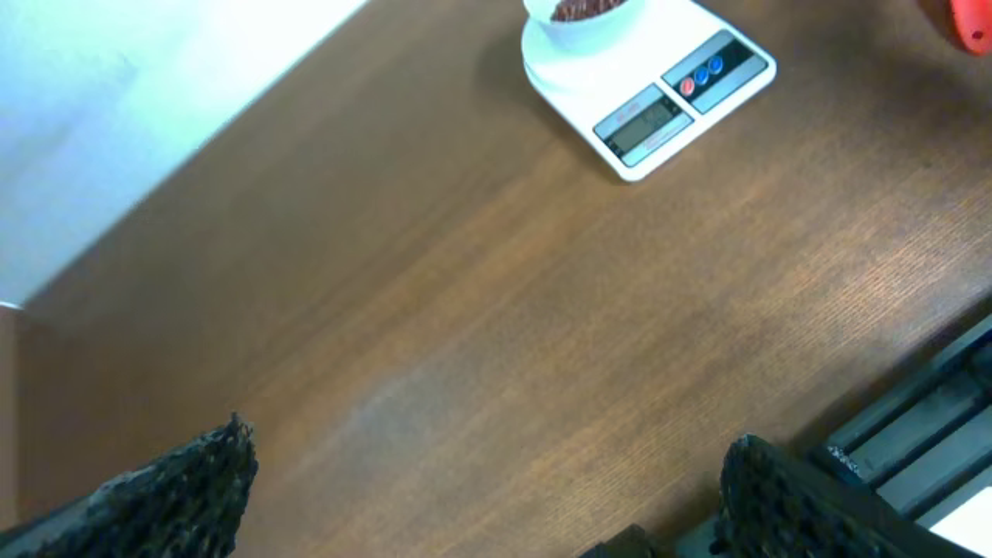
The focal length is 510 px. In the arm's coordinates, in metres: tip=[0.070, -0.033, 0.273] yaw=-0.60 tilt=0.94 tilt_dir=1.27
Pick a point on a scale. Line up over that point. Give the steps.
Scale: at (642, 93)
Spot straight below the gripper: (654, 492)
Gap right in the image ≈ 0.030 m, ignoring height (the point only appears left of the landing spot because of the viewpoint)
Gap up in the image ≈ 0.319 m
Image right, in the arm's axes = (cos(yaw), sin(yaw)) = (cos(-0.60), sin(-0.60)) = (0.825, -0.565)
Image up, in the arm's axes = (-sin(yaw), cos(yaw)) = (0.565, 0.825)
Move = gap right × image right + gap up × image up = 0.030 × (0.825, -0.565) + 0.319 × (0.565, 0.825) = (0.205, 0.246) m
Goal = tip + move = (0.070, -0.033) + (0.205, 0.246) = (0.275, 0.213) m
Length of the move = √(0.205² + 0.246²) = 0.320 m
Lined up to begin with (within 0.02 m)? 0.320 ≥ 0.02, so no
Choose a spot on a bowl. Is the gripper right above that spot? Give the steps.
Bowl: at (586, 36)
Spot straight below the gripper: (654, 492)
Gap right in the image ≈ -0.006 m
Gap up in the image ≈ 0.352 m
Image right, in the arm's axes = (cos(yaw), sin(yaw)) = (cos(-0.60), sin(-0.60)) = (0.825, -0.565)
Image up, in the arm's axes = (-sin(yaw), cos(yaw)) = (0.565, 0.825)
Move = gap right × image right + gap up × image up = -0.006 × (0.825, -0.565) + 0.352 × (0.565, 0.825) = (0.194, 0.294) m
Goal = tip + move = (0.070, -0.033) + (0.194, 0.294) = (0.264, 0.261) m
Length of the move = √(0.194² + 0.294²) = 0.352 m
Lined up (within 0.02 m)? 0.352 ≥ 0.02, so no
